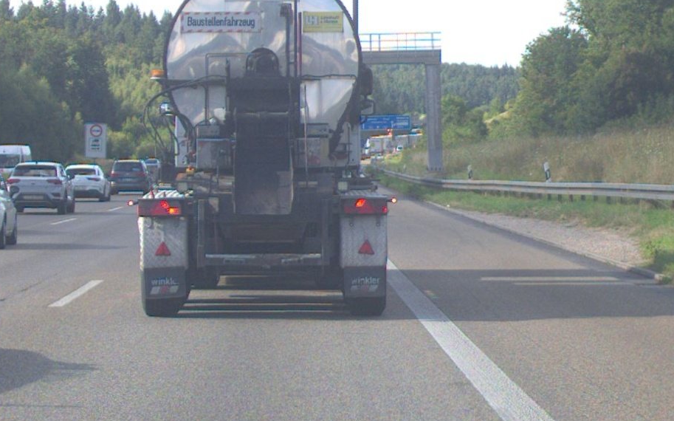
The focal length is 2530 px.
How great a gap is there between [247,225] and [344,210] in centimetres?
96

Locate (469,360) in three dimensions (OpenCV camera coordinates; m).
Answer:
(1.01, 1.14, 19.33)

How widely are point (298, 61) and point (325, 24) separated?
18.3 inches

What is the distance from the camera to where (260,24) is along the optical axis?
25.0 metres

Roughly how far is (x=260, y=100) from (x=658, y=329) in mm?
4726

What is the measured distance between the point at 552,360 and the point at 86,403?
15.3ft

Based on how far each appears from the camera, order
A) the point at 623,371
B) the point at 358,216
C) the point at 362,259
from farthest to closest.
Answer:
1. the point at 358,216
2. the point at 362,259
3. the point at 623,371

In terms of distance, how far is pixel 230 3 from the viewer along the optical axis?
982 inches

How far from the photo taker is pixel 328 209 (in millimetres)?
24371

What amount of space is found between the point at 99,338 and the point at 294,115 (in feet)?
12.9

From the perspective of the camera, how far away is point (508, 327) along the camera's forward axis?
23.3 m

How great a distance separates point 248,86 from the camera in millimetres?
24947

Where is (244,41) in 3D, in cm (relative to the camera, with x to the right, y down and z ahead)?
(-91, -165, 2494)

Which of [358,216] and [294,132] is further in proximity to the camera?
[358,216]

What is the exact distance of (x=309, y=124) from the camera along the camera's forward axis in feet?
81.4

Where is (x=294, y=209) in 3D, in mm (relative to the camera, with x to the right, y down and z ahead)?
(-402, -12, 24157)

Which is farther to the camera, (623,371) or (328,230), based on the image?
(328,230)

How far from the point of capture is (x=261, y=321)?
78.7ft

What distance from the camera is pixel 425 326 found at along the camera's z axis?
76.6 feet

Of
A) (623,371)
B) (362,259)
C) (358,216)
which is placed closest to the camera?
(623,371)

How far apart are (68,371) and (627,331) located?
21.1 ft

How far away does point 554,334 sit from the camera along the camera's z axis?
22221 mm
